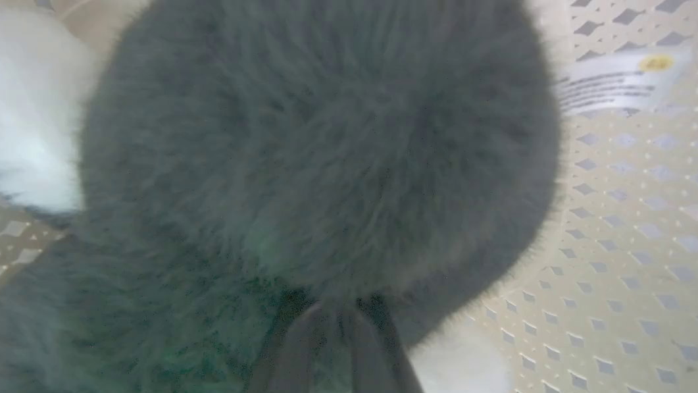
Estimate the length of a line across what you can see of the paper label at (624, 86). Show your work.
Actual size ≈ 2.5 cm
Opposite edges: (622, 50), (626, 109)
Apparent size = √((626 - 622)² + (109 - 50)²) = 59 px
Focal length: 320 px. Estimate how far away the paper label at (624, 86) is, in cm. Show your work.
Distance from the camera = focal length · actual size / apparent size = 320 · 2.5 / 59 = 13.6 cm
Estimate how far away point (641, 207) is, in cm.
13.6
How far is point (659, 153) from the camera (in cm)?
12.7
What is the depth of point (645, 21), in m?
0.118
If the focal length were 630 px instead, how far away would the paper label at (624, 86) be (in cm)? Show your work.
Distance from the camera = focal length · actual size / apparent size = 630 · 2.5 / 59 = 26.7 cm
